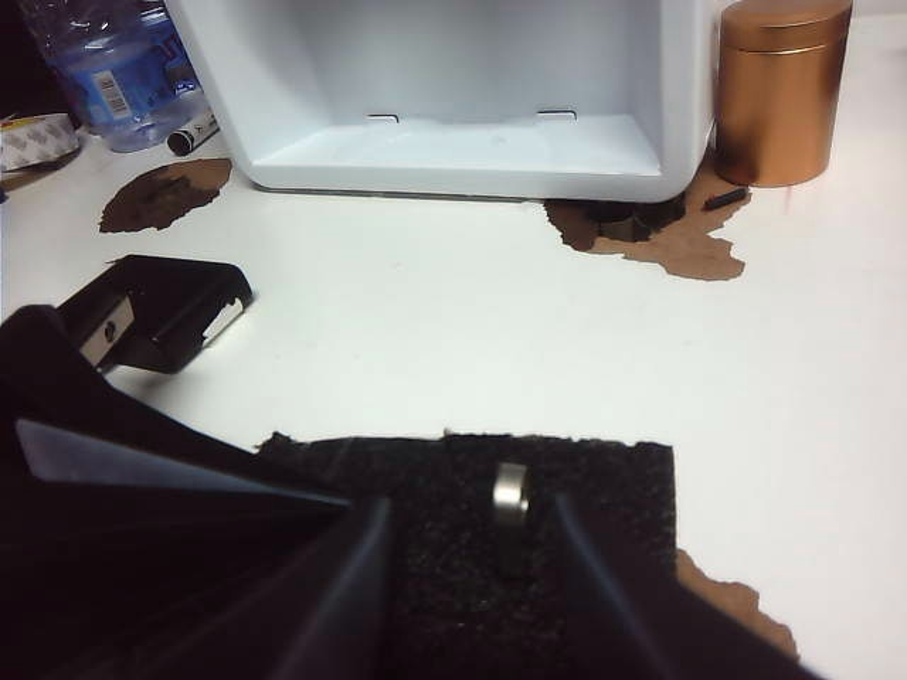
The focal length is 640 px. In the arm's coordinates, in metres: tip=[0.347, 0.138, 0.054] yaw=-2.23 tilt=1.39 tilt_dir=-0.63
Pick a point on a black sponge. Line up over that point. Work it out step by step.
Black sponge: at (468, 553)
Where the gripper would land: (436, 662)
Gap right in the image: about 0.005 m
Gap up in the image: about 0.021 m
Image right, in the arm's axes = (cos(yaw), sin(yaw)) = (cos(-2.23), sin(-2.23)) = (-0.612, -0.790)
Image up, in the arm's axes = (-sin(yaw), cos(yaw)) = (0.790, -0.612)
Move = gap right * image right + gap up * image up = 0.005 * (-0.612, -0.790) + 0.021 * (0.790, -0.612) = (0.014, -0.017) m
Goal = tip + move = (0.347, 0.138) + (0.014, -0.017) = (0.361, 0.121) m
Distance to move = sqrt(0.014^2 + (-0.017)^2) = 0.022 m
Lined up before the move (within 0.02 m)? 0.022 >= 0.02, so no
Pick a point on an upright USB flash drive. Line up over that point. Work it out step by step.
Upright USB flash drive: at (510, 493)
Where the gripper would land: (436, 662)
Gap right in the image: about 0.016 m
Gap up in the image: about 0.021 m
Image right, in the arm's axes = (cos(yaw), sin(yaw)) = (cos(-2.23), sin(-2.23)) = (-0.612, -0.790)
Image up, in the arm's axes = (-sin(yaw), cos(yaw)) = (0.790, -0.612)
Move = gap right * image right + gap up * image up = 0.016 * (-0.612, -0.790) + 0.021 * (0.790, -0.612) = (0.007, -0.025) m
Goal = tip + move = (0.347, 0.138) + (0.007, -0.025) = (0.354, 0.113) m
Distance to move = sqrt(0.007^2 + (-0.025)^2) = 0.026 m
Lined up before the move (within 0.02 m)? 0.026 >= 0.02, so no
